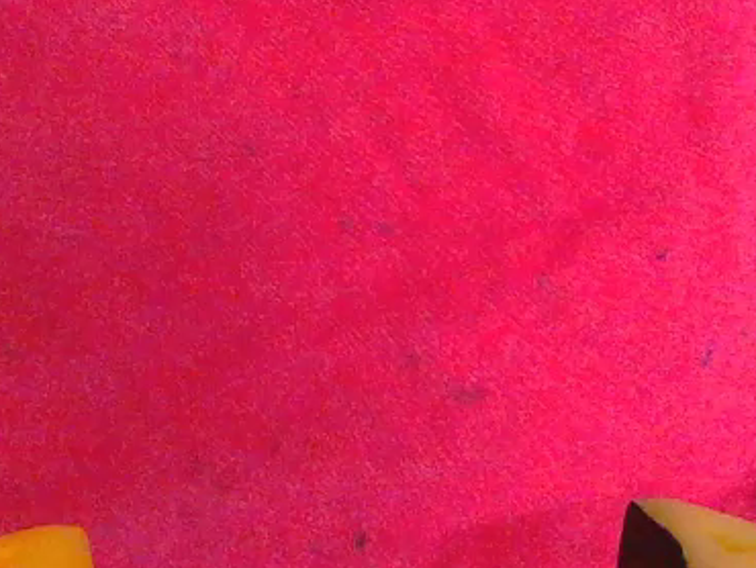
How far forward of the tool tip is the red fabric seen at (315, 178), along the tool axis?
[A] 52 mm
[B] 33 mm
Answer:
[A] 52 mm
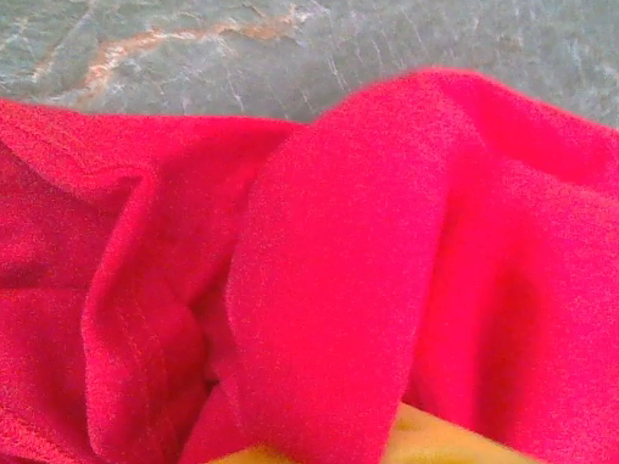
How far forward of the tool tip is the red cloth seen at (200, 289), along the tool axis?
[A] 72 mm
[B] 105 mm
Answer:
[A] 72 mm
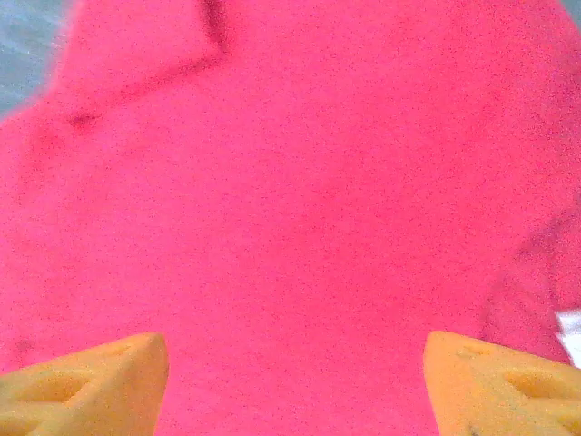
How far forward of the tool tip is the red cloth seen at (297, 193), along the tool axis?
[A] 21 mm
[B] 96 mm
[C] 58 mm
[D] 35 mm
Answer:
[B] 96 mm
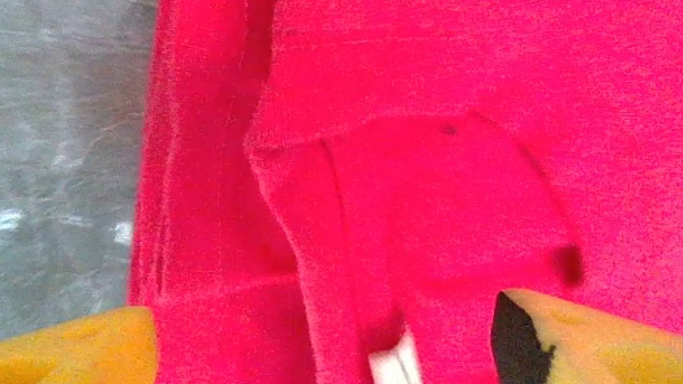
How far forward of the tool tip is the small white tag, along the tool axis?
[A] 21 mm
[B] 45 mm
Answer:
[A] 21 mm
